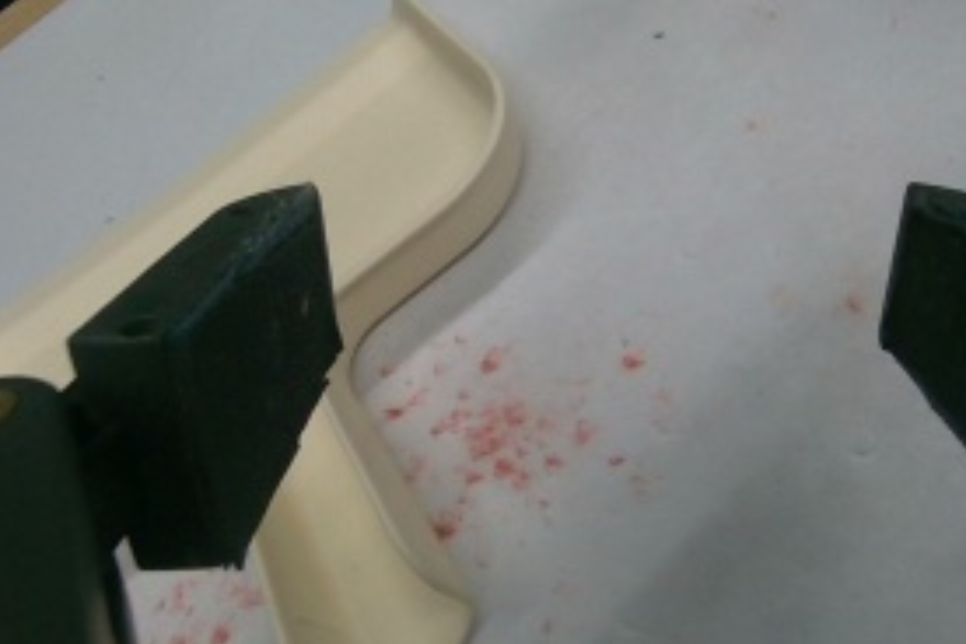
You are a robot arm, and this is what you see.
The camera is 14.1 centimetres above the table.
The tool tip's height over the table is 5.5 centimetres.
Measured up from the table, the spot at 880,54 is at 0.0 centimetres.
